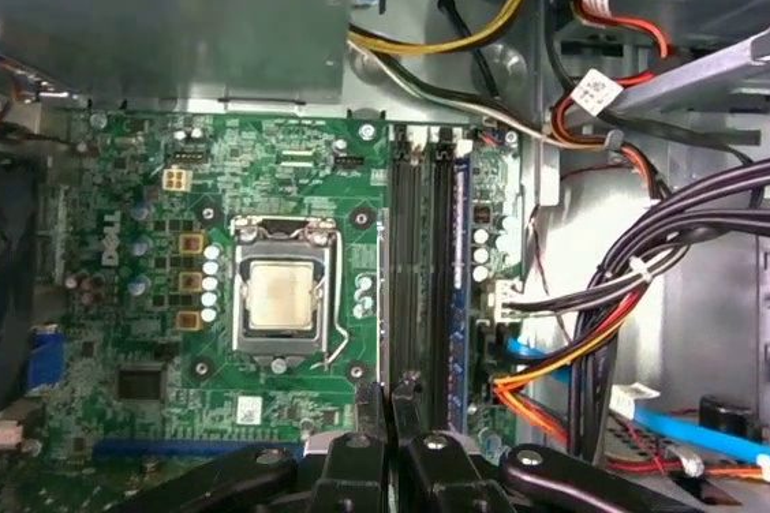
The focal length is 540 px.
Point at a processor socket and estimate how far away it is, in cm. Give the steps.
Position in the image: (287, 257)
Edges: (286, 217), (286, 358)
Apparent span = 358 - 217 = 141 px
True span ≈ 6.7 cm
Depth = focal length · true span / apparent span = 540 · 6.7 / 141 = 25.7 cm
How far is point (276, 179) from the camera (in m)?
0.268
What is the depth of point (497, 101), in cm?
27.0
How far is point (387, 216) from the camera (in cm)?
26.7
